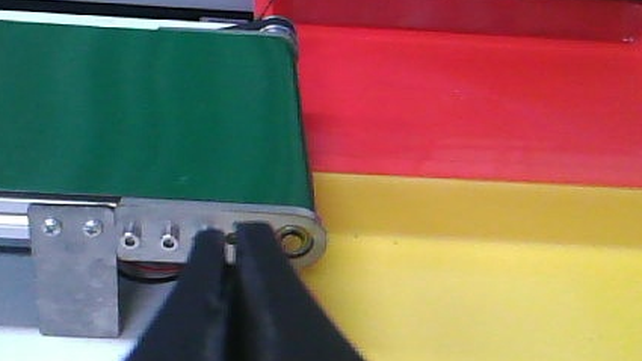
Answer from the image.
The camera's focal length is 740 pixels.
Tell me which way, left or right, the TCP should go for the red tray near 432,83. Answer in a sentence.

Aligning the TCP with the red tray near 432,83 requires a shift to the right.

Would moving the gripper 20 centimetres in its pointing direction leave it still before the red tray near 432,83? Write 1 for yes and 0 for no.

1

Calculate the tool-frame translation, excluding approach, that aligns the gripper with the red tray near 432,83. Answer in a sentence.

The alignment correction needed for the red tray near 432,83 in the gripper frame is 13.7 centimetres to the right and 11.1 centimetres down.

